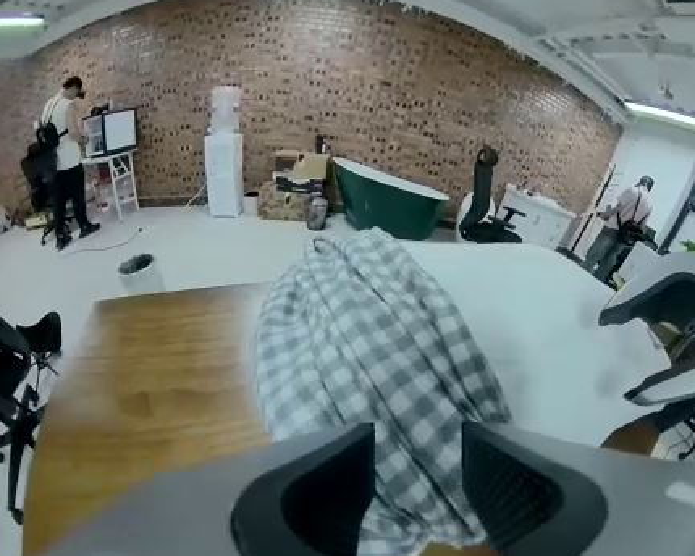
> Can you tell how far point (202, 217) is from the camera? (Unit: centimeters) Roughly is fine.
258 cm
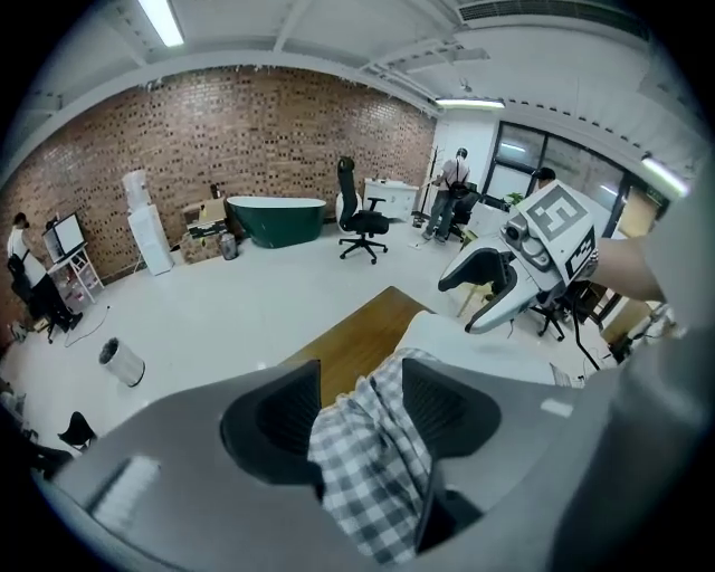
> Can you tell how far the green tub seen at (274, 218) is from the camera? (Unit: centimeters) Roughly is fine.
182 cm
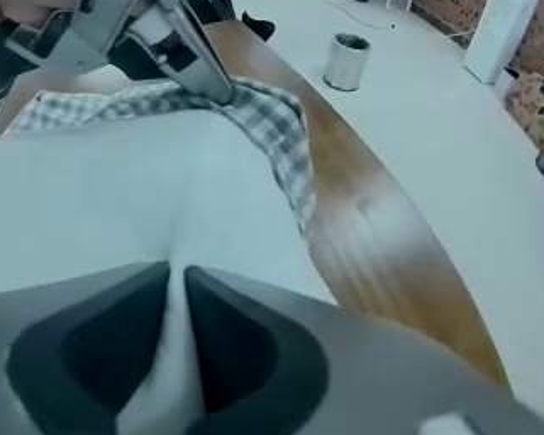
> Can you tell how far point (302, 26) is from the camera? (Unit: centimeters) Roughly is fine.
198 cm
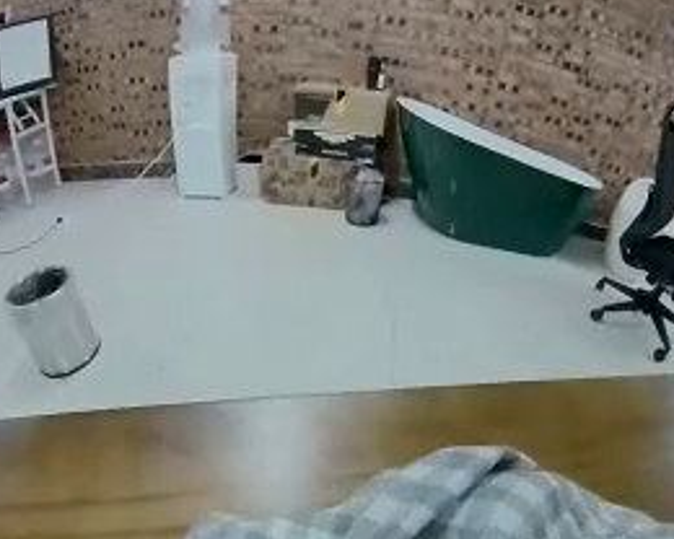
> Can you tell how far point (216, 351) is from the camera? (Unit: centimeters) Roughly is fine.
143 cm
